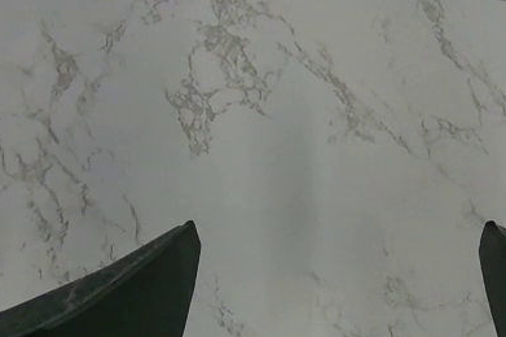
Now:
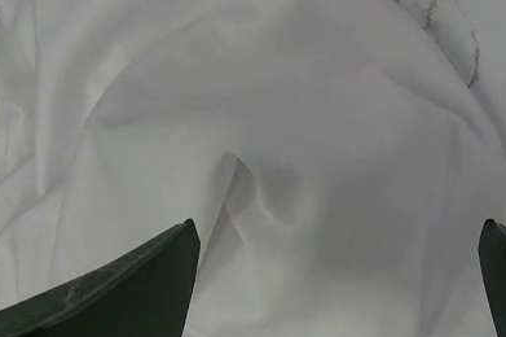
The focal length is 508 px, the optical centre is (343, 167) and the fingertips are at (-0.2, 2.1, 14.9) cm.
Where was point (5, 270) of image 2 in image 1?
out of view
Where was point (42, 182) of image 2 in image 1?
out of view
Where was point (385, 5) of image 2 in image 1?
[44, 201]
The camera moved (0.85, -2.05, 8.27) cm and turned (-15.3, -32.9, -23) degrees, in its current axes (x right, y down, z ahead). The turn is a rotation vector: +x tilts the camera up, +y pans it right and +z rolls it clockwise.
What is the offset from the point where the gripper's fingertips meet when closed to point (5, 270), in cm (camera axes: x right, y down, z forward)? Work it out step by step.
Match in image 1: out of view, so can't triangulate
Depth by eye ≈ 26.8 cm
Right of the camera ≈ -18.1 cm
Down from the camera ≈ 5.5 cm
Offset = (right, down, depth) − fingertips = (-18.1, 5.5, 26.8) − (-0.2, 2.1, 14.9) = (-17.9, 3.4, 11.9) cm
Would closing now pinch that exact spot? no
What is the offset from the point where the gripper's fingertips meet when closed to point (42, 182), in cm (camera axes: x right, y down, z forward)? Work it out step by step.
Match in image 1: out of view, so can't triangulate
Depth by eye ≈ 27.9 cm
Right of the camera ≈ -16.7 cm
Down from the camera ≈ 0.8 cm
Offset = (right, down, depth) − fingertips = (-16.7, 0.8, 27.9) − (-0.2, 2.1, 14.9) = (-16.5, -1.3, 13.0) cm
Would closing now pinch that exact spot? no
